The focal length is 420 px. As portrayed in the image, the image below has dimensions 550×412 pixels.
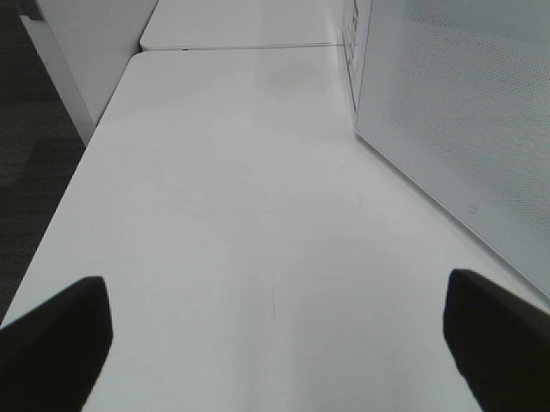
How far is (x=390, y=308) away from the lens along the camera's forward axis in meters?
0.385

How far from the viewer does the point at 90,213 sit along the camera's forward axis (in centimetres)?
48.6

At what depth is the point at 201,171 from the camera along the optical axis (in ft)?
1.717

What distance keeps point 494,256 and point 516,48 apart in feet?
0.672

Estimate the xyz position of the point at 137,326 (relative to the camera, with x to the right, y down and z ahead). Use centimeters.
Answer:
(-12.3, 12.6, 38.7)

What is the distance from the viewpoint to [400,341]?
1.194 ft

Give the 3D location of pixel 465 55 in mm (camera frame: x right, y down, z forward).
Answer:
(156, -107, 347)

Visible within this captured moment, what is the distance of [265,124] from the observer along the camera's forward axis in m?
0.580

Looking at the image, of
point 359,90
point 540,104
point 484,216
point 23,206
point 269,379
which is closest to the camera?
point 540,104

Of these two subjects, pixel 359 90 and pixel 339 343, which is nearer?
pixel 339 343

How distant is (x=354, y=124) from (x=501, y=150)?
0.232 meters

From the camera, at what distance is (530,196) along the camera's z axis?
34.7cm

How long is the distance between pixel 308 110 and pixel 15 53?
225.0cm

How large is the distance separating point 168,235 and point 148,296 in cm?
7.3

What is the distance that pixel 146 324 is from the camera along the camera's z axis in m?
0.388

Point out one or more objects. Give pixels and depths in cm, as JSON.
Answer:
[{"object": "door", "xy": [456, 121], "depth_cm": 38.4}]

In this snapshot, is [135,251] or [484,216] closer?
[484,216]

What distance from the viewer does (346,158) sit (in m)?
0.523
